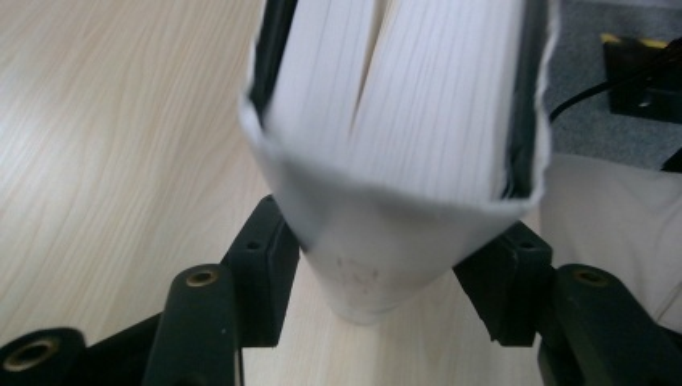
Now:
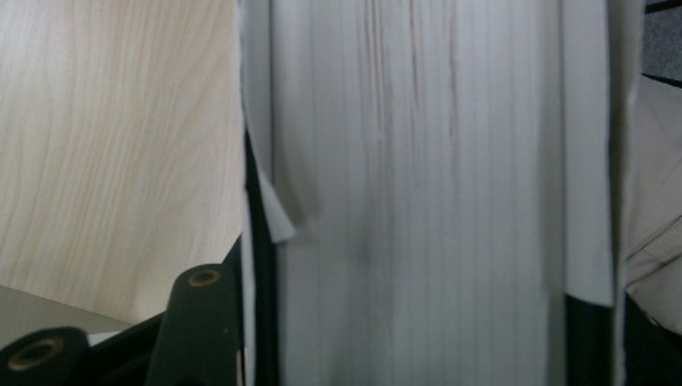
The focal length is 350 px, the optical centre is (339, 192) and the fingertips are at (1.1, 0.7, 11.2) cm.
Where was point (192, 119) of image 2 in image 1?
[212, 187]
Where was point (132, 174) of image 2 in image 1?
[148, 237]
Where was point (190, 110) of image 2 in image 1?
[211, 179]
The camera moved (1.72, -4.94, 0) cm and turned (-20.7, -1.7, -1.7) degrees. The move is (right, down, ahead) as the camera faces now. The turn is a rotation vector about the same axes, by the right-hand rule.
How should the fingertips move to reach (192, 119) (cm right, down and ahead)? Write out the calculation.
In image 1: (212, 187)
Lens distortion: small
With the camera's turn undone = (212, 187) rotated by (20.7, 1.7, 1.7) degrees = (217, 51)
Disparity in y = 51 - 119 = -68 px
Pixels from centre = 51 - 192 = -141 px
Depth = (focal length * move down - pixels from centre * move ahead) / disparity = (350 * (-4.94) - (-141) * 0) / (-68) = (-1729 - 0) / (-68) = -1729 / (-68) = 25.4 cm
Right of the camera = (x - centre x) * depth / focal length = (192 - 339) * 25.4 / 350 = -10.7 cm
Down from the camera = (y - centre y) * depth / focal length = (119 - 192) * 25.4 / 350 = -5.3 cm
Offset = (right, down, depth) - fingertips = (-10.7, -5.3, 25.4) - (1.1, 0.7, 11.2) = (-11.8, -6.0, 14.2) cm
Between the fingers? no
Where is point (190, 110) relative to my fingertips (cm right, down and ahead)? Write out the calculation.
In image 1: (211, 179)
Lens distortion: small
With the camera's turn undone = (211, 179) rotated by (20.7, 1.7, 1.7) degrees = (215, 41)
Disparity in y = 41 - 110 = -69 px
Pixels from centre = 41 - 192 = -151 px
Depth = (focal length * move down - pixels from centre * move ahead) / disparity = (350 * (-4.94) - (-151) * 0) / (-69) = (-1729 - 0) / (-69) = -1729 / (-69) = 25.1 cm
Right of the camera ~ -10.8 cm
Down from the camera ~ -6.0 cm
Offset = (right, down, depth) - fingertips = (-10.8, -6.0, 25.1) - (1.1, 0.7, 11.2) = (-11.9, -6.7, 13.9) cm
Between the fingers? no
